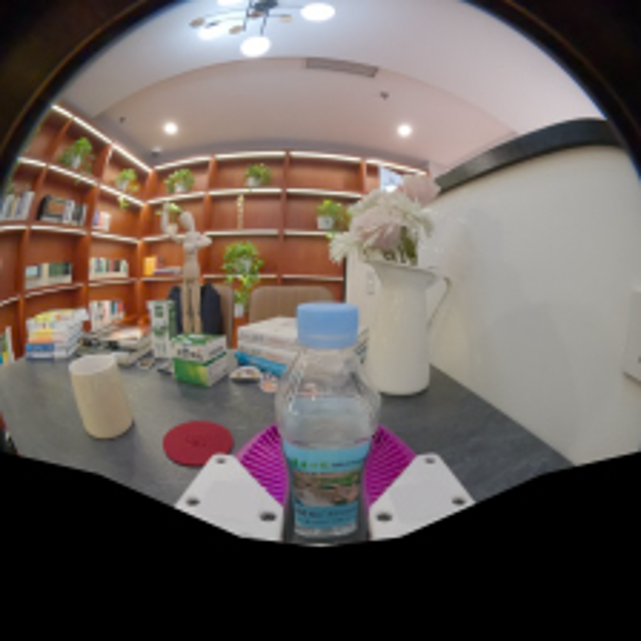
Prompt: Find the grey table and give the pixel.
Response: (487, 430)

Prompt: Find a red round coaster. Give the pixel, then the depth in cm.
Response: (198, 444), 22.9 cm

